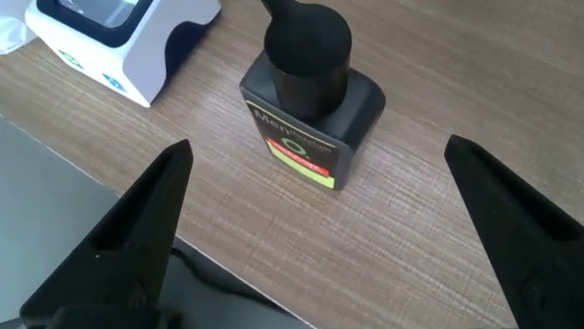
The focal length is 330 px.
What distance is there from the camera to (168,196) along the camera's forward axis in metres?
0.093

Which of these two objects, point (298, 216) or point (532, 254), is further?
point (298, 216)

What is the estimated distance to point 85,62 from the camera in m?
0.237

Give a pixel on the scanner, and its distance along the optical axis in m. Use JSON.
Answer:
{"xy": [124, 32], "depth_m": 0.208}

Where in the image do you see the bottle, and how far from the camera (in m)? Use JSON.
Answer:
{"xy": [313, 116], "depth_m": 0.131}

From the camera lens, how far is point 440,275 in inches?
8.22

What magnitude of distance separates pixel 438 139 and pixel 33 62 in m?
0.350

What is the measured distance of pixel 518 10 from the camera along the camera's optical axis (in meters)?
0.255

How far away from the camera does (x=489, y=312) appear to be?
0.201m

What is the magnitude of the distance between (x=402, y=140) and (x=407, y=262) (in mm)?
86

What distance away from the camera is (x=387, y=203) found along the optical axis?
0.224 metres

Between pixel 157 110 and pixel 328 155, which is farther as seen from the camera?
pixel 157 110

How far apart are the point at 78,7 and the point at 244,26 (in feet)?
0.393

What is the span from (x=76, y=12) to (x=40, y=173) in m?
1.058

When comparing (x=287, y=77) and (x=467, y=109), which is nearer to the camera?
(x=287, y=77)

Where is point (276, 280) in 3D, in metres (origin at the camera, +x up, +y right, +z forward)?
(-0.079, -0.010, 0.219)

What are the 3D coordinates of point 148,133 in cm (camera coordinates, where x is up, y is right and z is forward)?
(2.5, -11.4, 25.6)

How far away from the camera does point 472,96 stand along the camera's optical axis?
0.239 meters

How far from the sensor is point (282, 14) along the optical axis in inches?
4.21
